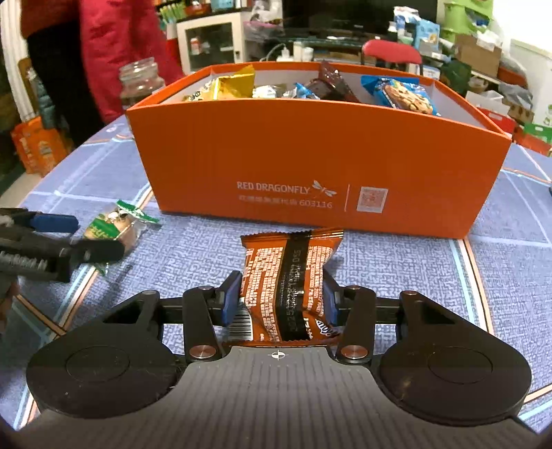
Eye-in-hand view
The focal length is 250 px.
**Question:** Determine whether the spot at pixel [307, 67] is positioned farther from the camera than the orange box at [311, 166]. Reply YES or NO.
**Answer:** YES.

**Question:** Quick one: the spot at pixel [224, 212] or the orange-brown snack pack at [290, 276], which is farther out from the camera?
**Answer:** The spot at pixel [224, 212].

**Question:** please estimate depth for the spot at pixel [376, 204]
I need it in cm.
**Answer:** 18.1 centimeters.

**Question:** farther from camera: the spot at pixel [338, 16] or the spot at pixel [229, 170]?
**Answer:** The spot at pixel [338, 16].

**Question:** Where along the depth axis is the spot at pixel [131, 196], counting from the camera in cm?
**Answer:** 25.7 centimeters.

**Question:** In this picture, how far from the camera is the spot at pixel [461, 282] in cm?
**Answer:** 16.0 centimeters.

